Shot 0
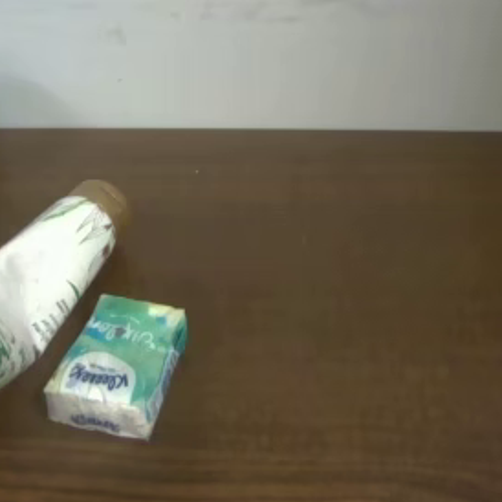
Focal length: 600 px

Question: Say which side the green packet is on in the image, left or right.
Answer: left

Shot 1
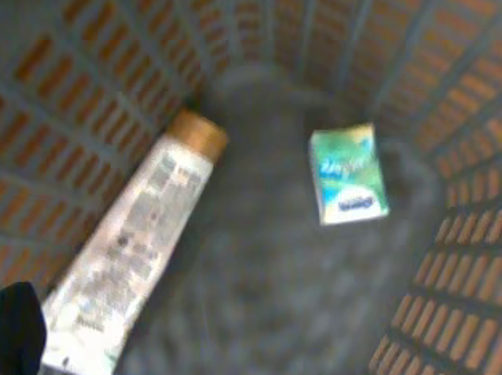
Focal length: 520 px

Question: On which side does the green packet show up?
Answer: right

